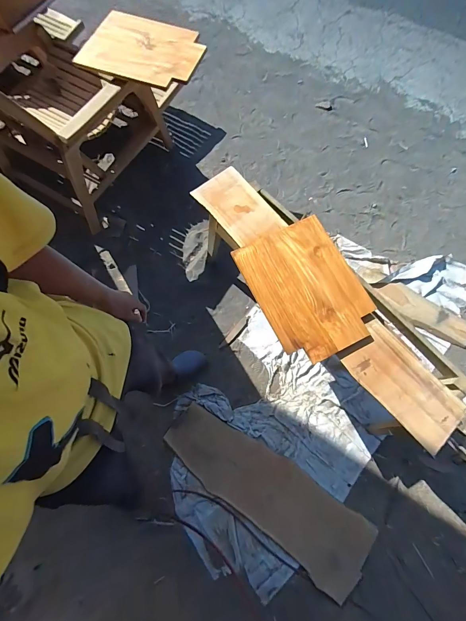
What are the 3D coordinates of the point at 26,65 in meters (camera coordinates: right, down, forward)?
(-1.218, -1.451, 1.751)

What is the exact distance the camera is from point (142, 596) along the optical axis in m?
1.122

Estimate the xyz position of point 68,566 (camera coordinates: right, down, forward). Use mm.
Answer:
(-625, 976, 1130)

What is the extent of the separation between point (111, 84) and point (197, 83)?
34.91 inches

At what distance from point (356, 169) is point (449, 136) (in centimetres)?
61.8

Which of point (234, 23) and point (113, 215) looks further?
point (234, 23)

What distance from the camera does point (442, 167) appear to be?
1.729 metres

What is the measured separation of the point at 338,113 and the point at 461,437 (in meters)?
1.875

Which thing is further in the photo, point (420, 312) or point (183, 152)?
point (183, 152)

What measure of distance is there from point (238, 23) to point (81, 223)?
5.657ft

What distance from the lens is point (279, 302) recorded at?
3.385 feet

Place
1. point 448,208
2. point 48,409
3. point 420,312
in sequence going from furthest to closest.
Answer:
point 448,208 → point 420,312 → point 48,409

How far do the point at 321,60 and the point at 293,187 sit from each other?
0.917m

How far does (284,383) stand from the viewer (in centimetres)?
138.5

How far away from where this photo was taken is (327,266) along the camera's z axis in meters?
1.071

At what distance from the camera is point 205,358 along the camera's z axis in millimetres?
1404

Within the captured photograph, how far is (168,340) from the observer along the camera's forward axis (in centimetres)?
141.4

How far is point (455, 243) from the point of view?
1587mm

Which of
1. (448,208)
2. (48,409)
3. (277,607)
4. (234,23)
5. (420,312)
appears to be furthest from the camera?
(234,23)

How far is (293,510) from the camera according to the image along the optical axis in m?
1.241

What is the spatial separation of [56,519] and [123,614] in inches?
16.52

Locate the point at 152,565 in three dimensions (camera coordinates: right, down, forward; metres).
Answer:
(-0.318, 1.011, 1.177)
